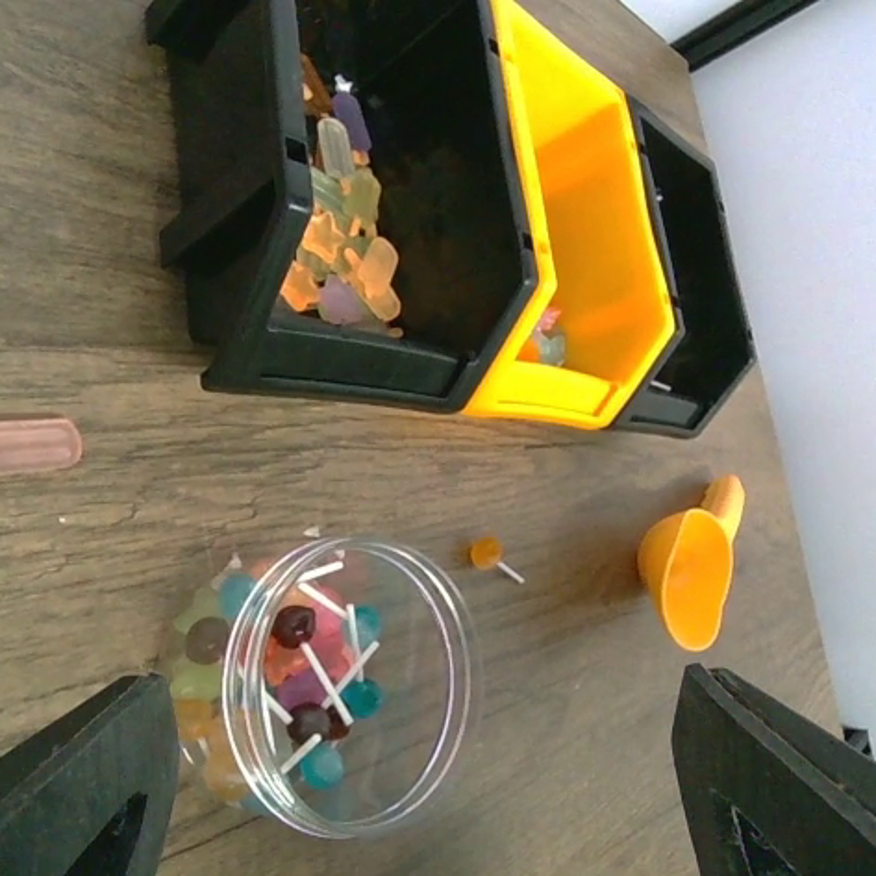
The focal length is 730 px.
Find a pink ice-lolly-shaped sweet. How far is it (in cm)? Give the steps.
Pixel: (17, 445)
Endpoints: (10, 421), (16, 472)
Span in pixels = sqrt((16 - 10)**2 + (472 - 421)**2) = 51 px
True span ~ 1.5 cm
Depth = focal length * true span / span in pixels = 730 * 1.5 / 51 = 21.5 cm
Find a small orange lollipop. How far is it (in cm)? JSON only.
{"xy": [484, 550], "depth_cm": 33.9}
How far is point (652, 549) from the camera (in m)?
0.430
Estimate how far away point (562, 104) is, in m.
0.380
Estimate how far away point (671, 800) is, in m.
0.427
